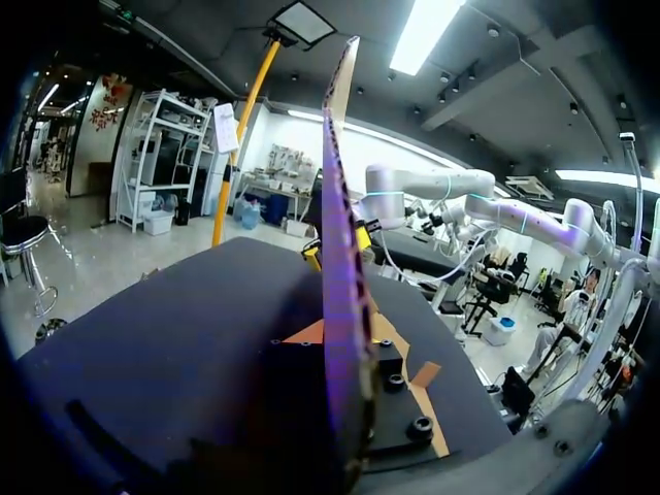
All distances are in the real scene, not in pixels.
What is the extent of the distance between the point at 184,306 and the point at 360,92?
490.7cm

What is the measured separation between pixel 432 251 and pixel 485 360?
126.1cm

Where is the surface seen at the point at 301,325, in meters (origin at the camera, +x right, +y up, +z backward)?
(-0.053, -0.147, -0.362)

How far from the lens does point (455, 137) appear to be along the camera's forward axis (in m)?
4.00

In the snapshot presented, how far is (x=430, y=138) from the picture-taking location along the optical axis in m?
4.07

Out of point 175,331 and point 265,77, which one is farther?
point 265,77

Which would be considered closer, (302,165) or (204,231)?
(204,231)

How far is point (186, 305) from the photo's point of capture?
0.30 meters

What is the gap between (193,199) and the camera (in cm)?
316.2

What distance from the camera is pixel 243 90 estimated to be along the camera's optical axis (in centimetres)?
369.1

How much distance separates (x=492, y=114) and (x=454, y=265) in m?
3.38

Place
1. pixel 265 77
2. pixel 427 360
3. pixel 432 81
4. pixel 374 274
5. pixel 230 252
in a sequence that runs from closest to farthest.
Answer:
pixel 427 360 → pixel 230 252 → pixel 374 274 → pixel 432 81 → pixel 265 77

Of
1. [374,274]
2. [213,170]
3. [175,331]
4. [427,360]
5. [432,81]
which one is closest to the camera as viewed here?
[175,331]

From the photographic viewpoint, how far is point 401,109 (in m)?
3.95

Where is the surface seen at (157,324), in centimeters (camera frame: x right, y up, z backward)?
(-25.6, -12.1, -22.6)

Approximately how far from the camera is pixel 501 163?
402.9cm

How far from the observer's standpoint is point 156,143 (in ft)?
6.01

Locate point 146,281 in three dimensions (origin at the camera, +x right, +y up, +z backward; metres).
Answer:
(-0.355, -0.075, -0.302)

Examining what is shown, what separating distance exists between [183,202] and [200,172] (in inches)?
29.89

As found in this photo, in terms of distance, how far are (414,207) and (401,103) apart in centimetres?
309.8

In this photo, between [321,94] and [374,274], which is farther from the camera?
[321,94]

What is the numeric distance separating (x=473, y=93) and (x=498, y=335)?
3.07 m

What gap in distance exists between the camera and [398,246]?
1.50 metres
